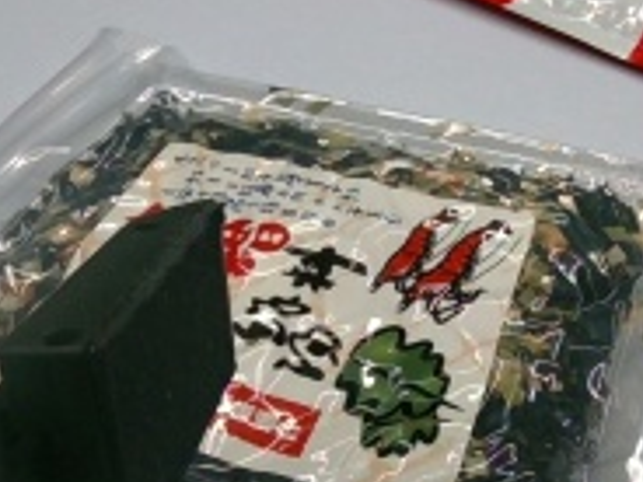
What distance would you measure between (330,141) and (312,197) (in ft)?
0.100

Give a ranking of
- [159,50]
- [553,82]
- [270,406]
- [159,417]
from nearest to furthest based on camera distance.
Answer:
[159,417] → [270,406] → [553,82] → [159,50]

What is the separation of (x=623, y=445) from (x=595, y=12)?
7.76 inches

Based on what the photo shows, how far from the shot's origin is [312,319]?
0.192m

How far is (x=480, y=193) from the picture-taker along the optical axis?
226 millimetres

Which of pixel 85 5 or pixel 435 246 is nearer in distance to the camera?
pixel 435 246

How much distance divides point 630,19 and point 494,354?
178 mm

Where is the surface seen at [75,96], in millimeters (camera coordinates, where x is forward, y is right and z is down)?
(284, -85, -50)

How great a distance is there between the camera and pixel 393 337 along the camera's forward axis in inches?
7.35

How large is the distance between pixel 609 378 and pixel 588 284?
0.030m

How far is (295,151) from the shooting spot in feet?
0.809

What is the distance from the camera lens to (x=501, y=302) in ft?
0.635

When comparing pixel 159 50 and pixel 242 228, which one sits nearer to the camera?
pixel 242 228

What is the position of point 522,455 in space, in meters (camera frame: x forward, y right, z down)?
(0.162, 0.045, 0.048)

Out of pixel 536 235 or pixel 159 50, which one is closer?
pixel 536 235

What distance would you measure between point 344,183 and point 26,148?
0.348 feet

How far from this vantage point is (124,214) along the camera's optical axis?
0.751 feet

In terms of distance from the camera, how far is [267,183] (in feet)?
0.769

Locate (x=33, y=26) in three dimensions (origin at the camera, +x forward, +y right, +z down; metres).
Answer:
(0.337, -0.116, -0.088)

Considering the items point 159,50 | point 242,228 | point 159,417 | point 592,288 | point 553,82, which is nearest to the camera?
point 159,417

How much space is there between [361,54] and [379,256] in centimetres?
12.4

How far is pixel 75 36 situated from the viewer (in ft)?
1.078

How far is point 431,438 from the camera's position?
165mm
